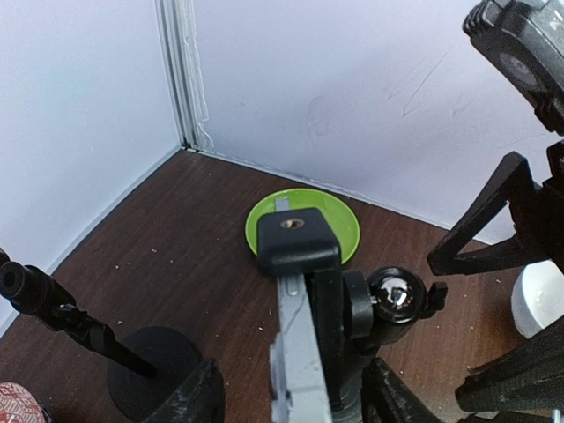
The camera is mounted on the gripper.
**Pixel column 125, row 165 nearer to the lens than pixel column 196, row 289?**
no

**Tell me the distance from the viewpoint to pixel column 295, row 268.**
82 millimeters

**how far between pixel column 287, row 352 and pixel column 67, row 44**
468 millimeters

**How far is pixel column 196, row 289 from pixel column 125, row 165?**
284 millimeters

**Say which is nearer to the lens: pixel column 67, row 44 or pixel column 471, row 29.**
pixel column 471, row 29

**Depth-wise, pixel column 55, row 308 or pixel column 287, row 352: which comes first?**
pixel column 287, row 352

